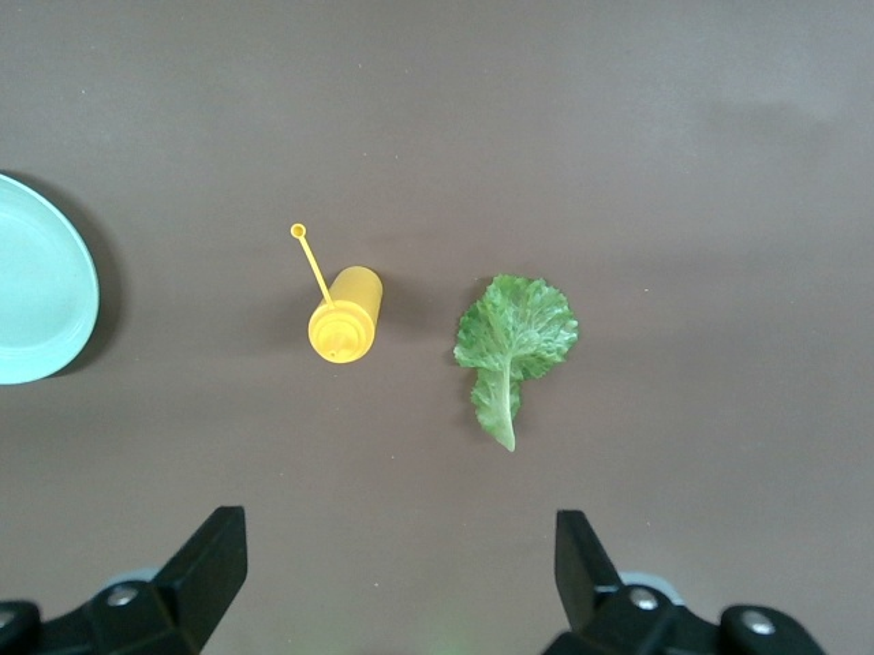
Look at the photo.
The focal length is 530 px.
Reading the image from right to left, which do you come to first, the lettuce or the yellow squeeze bottle located at column 344, row 319?
the lettuce
If a cloth were dragged sideways across the view toward the right, which would be the final one it met, the yellow squeeze bottle located at column 344, row 319 or the lettuce?
the lettuce
